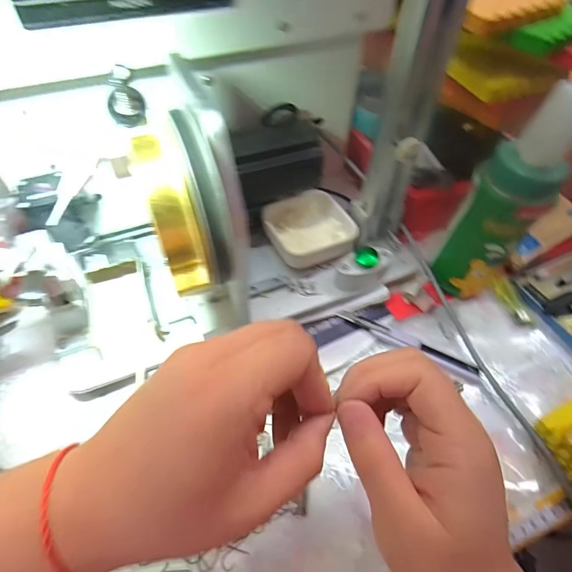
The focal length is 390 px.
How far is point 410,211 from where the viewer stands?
0.430 meters

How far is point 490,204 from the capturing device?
0.323 metres

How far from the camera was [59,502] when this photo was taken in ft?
0.464

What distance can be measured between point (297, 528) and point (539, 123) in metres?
0.345

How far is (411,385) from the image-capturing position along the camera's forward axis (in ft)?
0.567

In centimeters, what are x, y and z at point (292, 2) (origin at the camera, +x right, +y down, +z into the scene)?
(0.5, -21.3, 29.2)

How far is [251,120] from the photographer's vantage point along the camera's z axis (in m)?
0.377

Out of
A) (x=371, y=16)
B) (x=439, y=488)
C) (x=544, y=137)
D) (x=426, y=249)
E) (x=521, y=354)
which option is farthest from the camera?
(x=426, y=249)

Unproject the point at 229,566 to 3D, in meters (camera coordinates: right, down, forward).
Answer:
(-0.038, 0.188, 0.261)

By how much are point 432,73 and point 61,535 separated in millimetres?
342

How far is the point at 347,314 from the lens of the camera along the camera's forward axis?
37.9 cm

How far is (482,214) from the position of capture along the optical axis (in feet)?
1.087

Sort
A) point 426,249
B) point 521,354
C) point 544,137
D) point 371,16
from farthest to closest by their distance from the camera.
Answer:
point 426,249 > point 521,354 > point 371,16 > point 544,137

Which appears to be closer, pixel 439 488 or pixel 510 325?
pixel 439 488

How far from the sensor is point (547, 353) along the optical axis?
0.366 metres

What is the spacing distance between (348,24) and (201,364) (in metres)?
0.322

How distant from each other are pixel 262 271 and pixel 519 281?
0.919 feet

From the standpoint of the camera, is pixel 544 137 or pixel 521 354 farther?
pixel 521 354

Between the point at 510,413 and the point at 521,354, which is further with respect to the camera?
the point at 521,354

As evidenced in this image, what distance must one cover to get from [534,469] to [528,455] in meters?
0.010

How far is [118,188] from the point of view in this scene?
0.377 m

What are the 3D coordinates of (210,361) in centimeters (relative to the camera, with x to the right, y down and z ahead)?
(-2.8, 2.8, 14.3)

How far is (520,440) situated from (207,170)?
1.053ft
